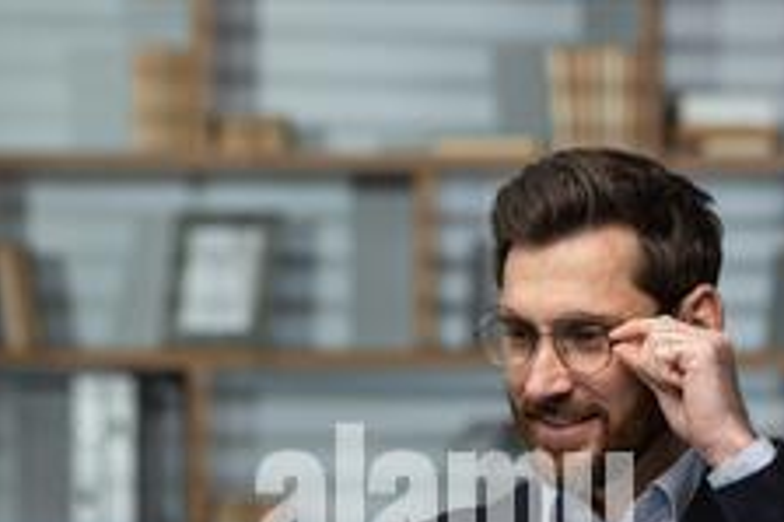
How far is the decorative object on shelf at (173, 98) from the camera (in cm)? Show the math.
Opposite edges: (166, 44), (166, 152)
Physical size ≈ 20.3 cm
Size in the image = 152 − 44 = 108 px
Focal length ≈ 2860 px
Depth = focal length × physical size / size in the image = 2860 × 20.3 / 108 = 537.6 cm
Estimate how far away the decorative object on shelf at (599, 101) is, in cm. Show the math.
Opposite edges: (593, 44), (593, 145)
Physical size ≈ 18.6 cm
Size in the image = 145 − 44 = 101 px
Depth = focal length × physical size / size in the image = 2860 × 18.6 / 101 = 526.7 cm
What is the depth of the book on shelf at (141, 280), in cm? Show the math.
Opposite edges: (150, 214), (137, 346)
Physical size ≈ 25.1 cm
Size in the image = √((150 − 137)² + (346 − 214)²) = 133 px
Depth = focal length × physical size / size in the image = 2860 × 25.1 / 133 = 539.7 cm
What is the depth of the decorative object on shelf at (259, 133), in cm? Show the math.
Opposite edges: (211, 135), (297, 136)
Physical size ≈ 16.1 cm
Size in the image = √((297 − 211)² + (136 − 135)²) = 86 px
Depth = focal length × physical size / size in the image = 2860 × 16.1 / 86 = 535.4 cm
